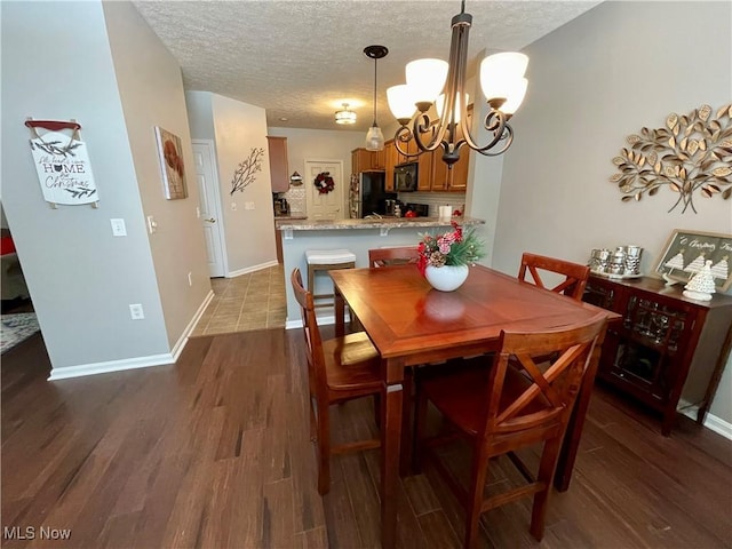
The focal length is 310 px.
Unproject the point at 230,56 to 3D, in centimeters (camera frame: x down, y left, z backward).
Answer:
(-213, 132, -305)

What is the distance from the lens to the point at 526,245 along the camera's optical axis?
3084 millimetres

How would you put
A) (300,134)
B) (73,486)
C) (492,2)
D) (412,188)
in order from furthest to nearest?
(300,134), (412,188), (492,2), (73,486)

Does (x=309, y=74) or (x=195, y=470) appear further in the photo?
(x=309, y=74)

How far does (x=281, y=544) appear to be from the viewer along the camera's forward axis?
1245mm

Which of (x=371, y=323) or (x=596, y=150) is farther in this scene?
(x=596, y=150)

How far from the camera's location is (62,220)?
6.88ft

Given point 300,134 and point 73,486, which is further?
point 300,134

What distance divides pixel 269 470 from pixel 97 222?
6.57ft

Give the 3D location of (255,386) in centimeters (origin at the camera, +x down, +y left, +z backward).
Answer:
(80, 79, -225)

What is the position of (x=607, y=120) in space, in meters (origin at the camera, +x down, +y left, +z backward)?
(-1.11, -1.75, -2.26)

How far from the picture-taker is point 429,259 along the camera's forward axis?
5.04ft

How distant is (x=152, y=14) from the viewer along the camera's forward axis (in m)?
2.31

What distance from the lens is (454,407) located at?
121cm

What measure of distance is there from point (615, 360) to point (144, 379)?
10.8ft

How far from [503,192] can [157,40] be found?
3.47 metres

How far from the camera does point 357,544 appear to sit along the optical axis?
125 centimetres

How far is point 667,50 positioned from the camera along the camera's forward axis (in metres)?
1.89

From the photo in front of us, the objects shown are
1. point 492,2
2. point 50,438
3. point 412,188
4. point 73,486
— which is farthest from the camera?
point 412,188

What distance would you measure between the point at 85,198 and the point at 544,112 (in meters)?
3.62

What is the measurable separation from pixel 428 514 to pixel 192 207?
3.65 m

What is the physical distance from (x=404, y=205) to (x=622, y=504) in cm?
505

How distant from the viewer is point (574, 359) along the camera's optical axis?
3.38 feet
